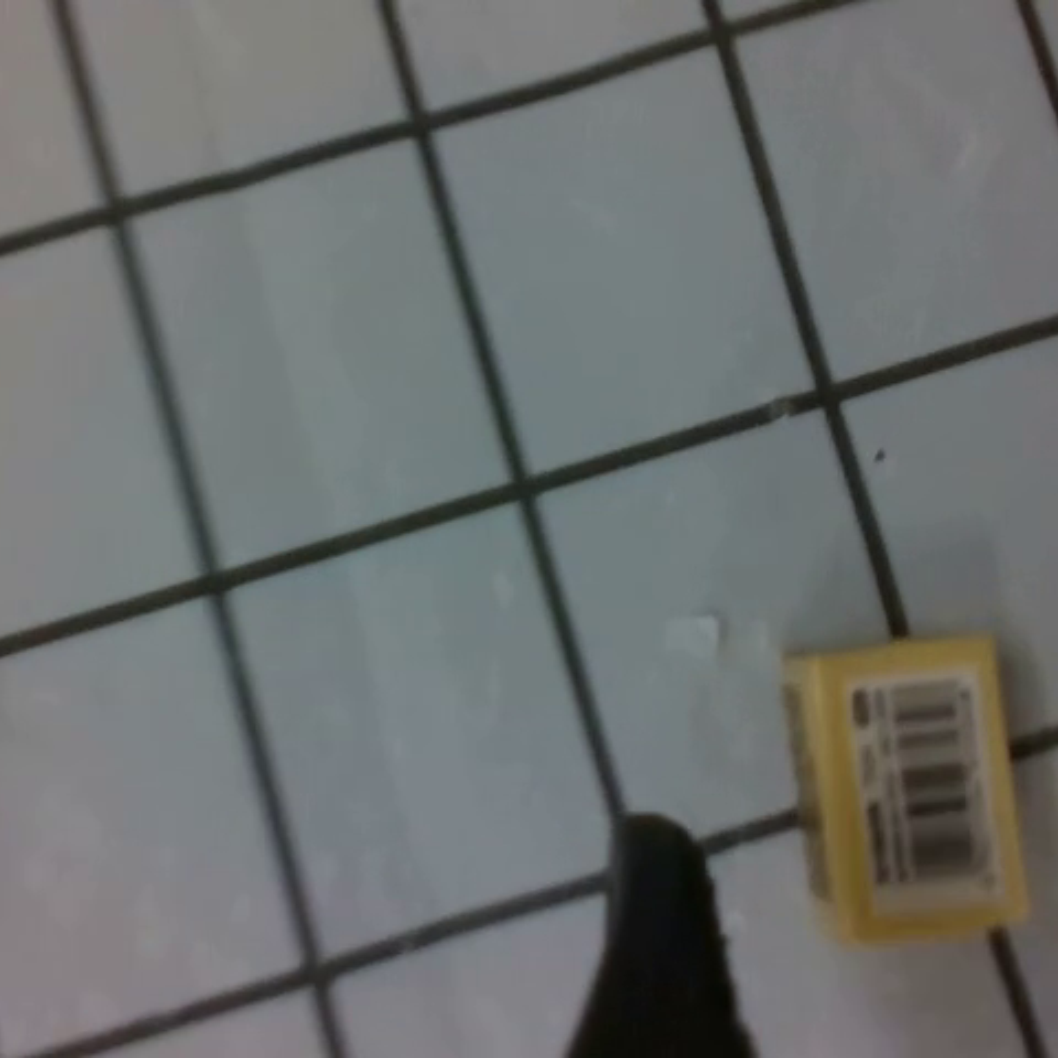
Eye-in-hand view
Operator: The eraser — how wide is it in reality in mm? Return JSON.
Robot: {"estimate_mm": 26}
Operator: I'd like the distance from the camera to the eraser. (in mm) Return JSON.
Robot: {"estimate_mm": 165}
